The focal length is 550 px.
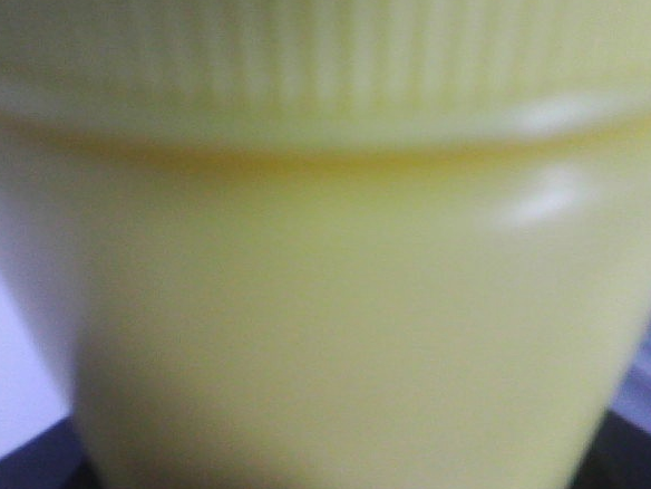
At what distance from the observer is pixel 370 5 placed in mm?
104

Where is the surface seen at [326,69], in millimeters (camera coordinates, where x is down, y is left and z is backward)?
(-35, 0, -108)

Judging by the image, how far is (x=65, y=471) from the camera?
0.062m

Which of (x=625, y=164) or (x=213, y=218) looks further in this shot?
(x=625, y=164)

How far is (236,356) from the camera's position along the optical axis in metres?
0.100

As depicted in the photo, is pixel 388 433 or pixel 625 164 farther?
pixel 625 164

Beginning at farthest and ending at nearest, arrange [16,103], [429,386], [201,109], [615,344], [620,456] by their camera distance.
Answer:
[615,344] → [16,103] → [201,109] → [429,386] → [620,456]

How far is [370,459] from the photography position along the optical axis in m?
0.063

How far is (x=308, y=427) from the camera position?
0.065 meters

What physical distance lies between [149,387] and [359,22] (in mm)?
75

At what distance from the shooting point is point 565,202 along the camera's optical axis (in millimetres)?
162

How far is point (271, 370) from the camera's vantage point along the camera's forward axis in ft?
0.300

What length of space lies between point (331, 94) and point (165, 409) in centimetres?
6.6

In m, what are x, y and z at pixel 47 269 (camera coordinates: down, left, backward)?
(0.006, 0.067, -0.134)

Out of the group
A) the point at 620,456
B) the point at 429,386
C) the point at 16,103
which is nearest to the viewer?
the point at 620,456

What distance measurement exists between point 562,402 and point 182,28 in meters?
0.091

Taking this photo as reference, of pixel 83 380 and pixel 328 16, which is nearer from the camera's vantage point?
pixel 83 380

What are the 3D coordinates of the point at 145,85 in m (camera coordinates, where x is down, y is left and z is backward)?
(-0.034, 0.038, -0.115)

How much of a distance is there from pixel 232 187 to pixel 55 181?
0.196 feet

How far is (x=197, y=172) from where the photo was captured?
10.2 cm

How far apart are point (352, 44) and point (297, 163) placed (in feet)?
0.089

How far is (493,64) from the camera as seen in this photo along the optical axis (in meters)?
0.128

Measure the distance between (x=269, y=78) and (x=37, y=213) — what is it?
0.240 feet
